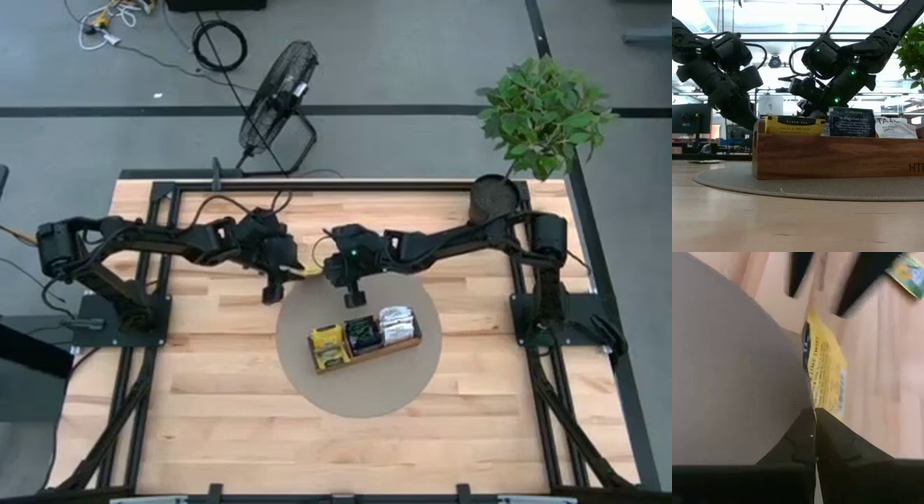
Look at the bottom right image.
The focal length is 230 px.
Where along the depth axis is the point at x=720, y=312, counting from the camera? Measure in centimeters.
About 15.6 centimeters.
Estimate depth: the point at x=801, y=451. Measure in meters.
About 0.065 meters.
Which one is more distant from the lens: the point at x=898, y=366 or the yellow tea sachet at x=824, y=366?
The point at x=898, y=366.
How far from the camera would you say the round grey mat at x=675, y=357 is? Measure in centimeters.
About 13.5 centimeters.
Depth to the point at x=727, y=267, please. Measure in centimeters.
About 17.4 centimeters.
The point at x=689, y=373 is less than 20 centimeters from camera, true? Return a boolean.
True
